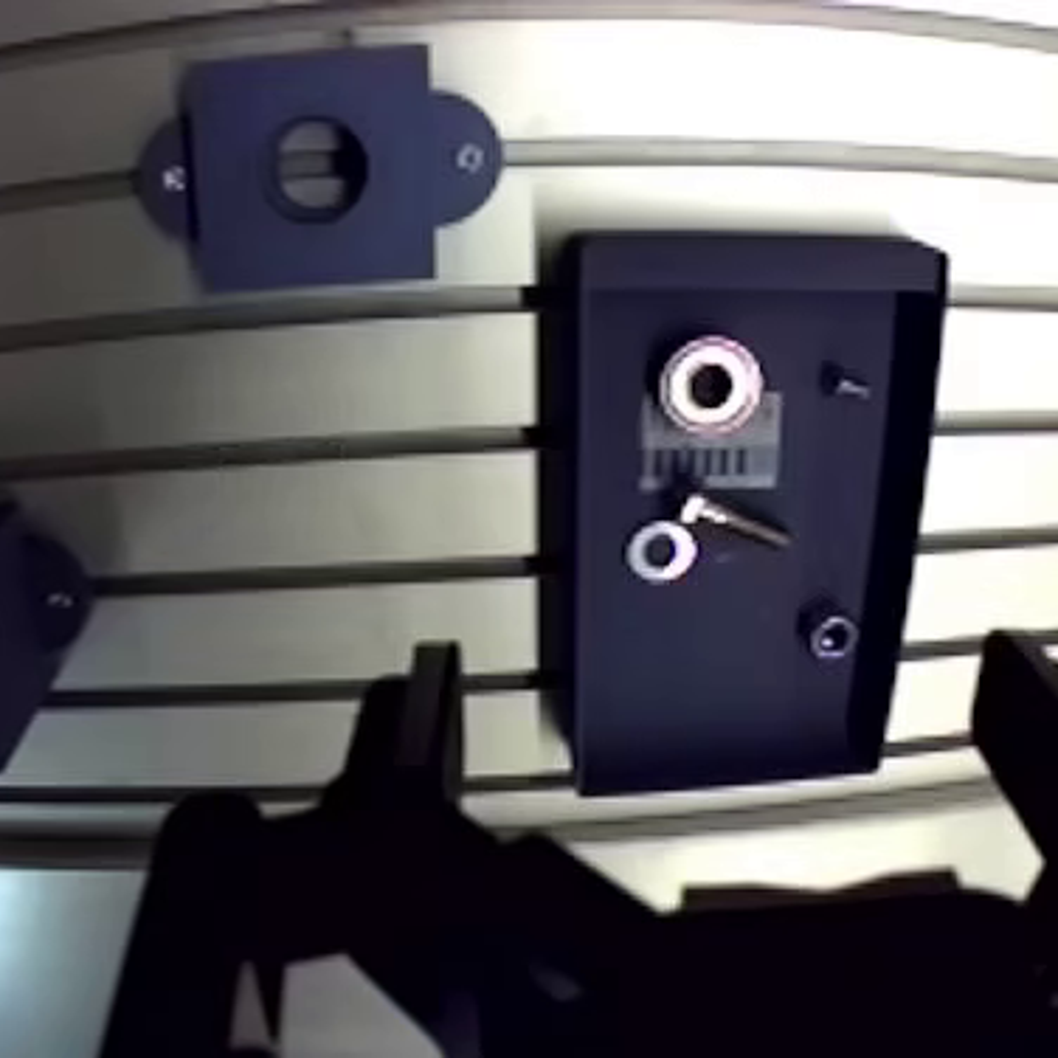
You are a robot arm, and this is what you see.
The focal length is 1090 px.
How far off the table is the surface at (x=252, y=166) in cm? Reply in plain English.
Measured up from the table, the surface at (x=252, y=166) is at 2.5 cm.
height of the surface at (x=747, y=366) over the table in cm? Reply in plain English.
Relative to the table, the height of the surface at (x=747, y=366) is 1.7 cm.
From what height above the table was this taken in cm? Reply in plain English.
The lens's height over the table is 36.1 cm.
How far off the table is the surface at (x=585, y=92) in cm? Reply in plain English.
The surface at (x=585, y=92) is 0.0 cm above the table.
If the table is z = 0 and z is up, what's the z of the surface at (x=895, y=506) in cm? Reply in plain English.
Measured up from the table, the surface at (x=895, y=506) is at 1.8 cm.
